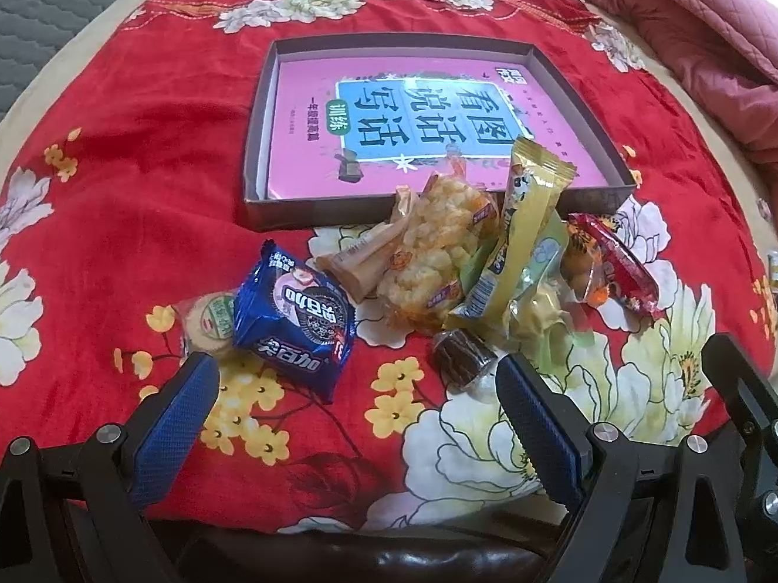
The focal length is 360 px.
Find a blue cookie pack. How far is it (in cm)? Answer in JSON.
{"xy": [295, 321], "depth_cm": 16.8}
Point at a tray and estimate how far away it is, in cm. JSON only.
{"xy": [274, 221], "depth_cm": 22.9}
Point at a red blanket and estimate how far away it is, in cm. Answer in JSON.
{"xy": [134, 183], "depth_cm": 26.0}
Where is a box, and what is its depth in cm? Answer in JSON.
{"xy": [260, 136], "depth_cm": 26.3}
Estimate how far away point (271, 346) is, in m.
0.167
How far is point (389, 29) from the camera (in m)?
0.382
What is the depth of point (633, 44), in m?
0.476
